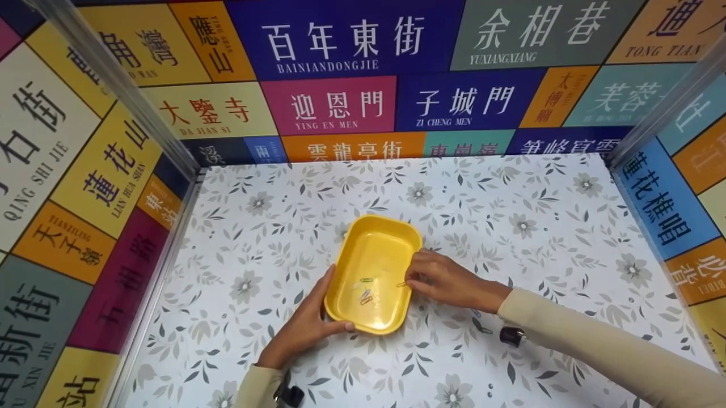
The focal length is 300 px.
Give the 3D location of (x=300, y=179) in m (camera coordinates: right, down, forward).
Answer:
(-0.156, -0.080, 0.833)

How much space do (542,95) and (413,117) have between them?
290 millimetres

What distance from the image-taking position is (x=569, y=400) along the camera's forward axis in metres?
0.528

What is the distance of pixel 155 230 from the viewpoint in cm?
78.9

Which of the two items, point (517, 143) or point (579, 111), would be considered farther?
point (517, 143)

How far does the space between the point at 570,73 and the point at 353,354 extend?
0.735 m

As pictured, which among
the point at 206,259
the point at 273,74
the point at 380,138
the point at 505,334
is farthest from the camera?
the point at 380,138

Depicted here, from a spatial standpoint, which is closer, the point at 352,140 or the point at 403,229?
the point at 403,229

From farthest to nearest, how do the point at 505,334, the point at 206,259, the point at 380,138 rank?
the point at 380,138, the point at 206,259, the point at 505,334

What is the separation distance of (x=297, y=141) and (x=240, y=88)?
0.196 metres

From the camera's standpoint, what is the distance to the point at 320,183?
0.824 meters

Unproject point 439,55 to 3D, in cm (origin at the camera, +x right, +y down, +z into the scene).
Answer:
(16.7, -30.8, 60.1)

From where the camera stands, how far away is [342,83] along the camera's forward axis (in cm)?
66.7

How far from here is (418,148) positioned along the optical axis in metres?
0.827

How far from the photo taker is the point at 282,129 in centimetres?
79.2

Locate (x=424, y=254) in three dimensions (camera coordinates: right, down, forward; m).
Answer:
(0.129, 0.086, 0.566)

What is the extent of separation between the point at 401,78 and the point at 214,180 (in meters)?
0.585

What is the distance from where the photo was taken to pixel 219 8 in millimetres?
528

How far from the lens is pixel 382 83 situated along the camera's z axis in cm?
66.4

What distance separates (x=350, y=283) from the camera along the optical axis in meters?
0.663

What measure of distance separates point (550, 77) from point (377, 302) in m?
0.608

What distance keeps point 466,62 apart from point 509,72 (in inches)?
4.13

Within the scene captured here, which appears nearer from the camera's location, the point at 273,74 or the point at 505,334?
the point at 505,334
